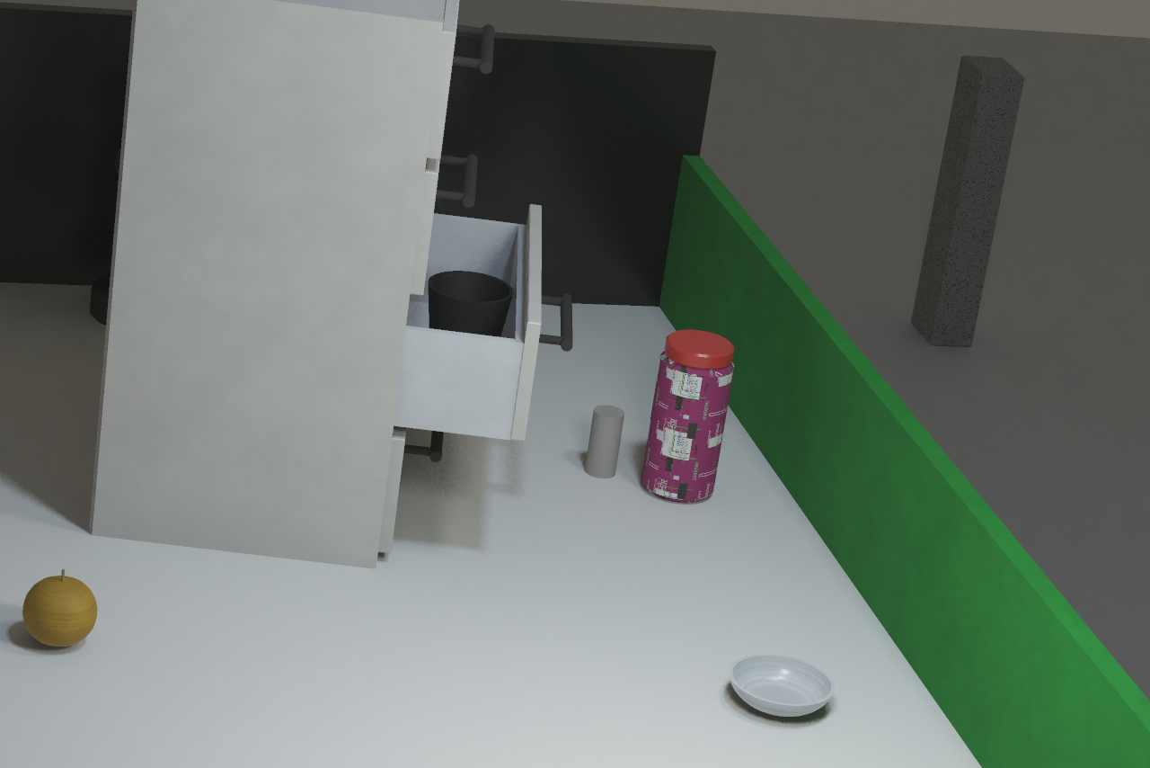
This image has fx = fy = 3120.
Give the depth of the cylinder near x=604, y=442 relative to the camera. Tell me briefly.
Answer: 9.8 feet, roughly.
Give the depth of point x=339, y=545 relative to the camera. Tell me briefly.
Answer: 9.0 feet, roughly.
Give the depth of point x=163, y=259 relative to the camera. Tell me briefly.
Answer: 8.7 feet, roughly.
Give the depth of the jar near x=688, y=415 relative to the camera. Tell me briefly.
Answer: 9.6 feet, roughly.
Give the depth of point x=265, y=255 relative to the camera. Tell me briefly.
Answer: 8.7 feet, roughly.
